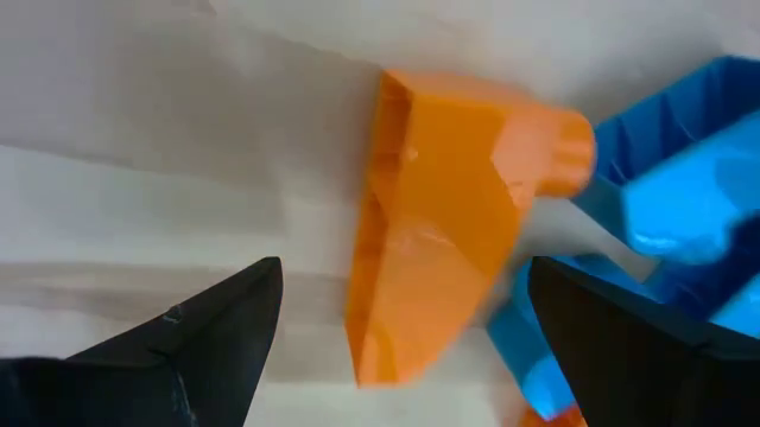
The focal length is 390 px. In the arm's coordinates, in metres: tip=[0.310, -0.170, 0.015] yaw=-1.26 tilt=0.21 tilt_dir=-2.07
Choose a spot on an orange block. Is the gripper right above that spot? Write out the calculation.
Orange block: at (479, 148)
Going straight down, the gripper lands at: (416, 276)
Gap right in the picture ≈ 0.012 m
Gap up in the picture ≈ 0.038 m
Picture right, in the arm's axes = (cos(yaw), sin(yaw)) = (cos(-1.26), sin(-1.26)) = (0.306, -0.952)
Picture up, in the arm's axes = (-sin(yaw), cos(yaw)) = (0.952, 0.306)
Move = gap right * picture right + gap up * picture up = 0.012 * (0.306, -0.952) + 0.038 * (0.952, 0.306) = (0.040, 0.000) m
New position = tip + move = (0.310, -0.170) + (0.040, 0.000) = (0.350, -0.170) m
Distance to move = sqrt(0.040^2 + 0.000^2) = 0.040 m
Lined up (within 0.02 m)? 0.040 >= 0.02, so no
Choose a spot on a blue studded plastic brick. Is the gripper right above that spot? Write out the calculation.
Blue studded plastic brick: at (671, 193)
Going straight down, the gripper lands at: (416, 276)
Gap right in the picture ≈ 0.075 m
Gap up in the picture ≈ 0.019 m
Picture right, in the arm's axes = (cos(yaw), sin(yaw)) = (cos(-1.26), sin(-1.26)) = (0.306, -0.952)
Picture up, in the arm's axes = (-sin(yaw), cos(yaw)) = (0.952, 0.306)
Move = gap right * picture right + gap up * picture up = 0.075 * (0.306, -0.952) + 0.019 * (0.952, 0.306) = (0.041, -0.066) m
New position = tip + move = (0.310, -0.170) + (0.041, -0.066) = (0.351, -0.236) m
Distance to move = sqrt(0.041^2 + (-0.066)^2) = 0.078 m
Lined up (within 0.02 m)? 0.078 >= 0.02, so no
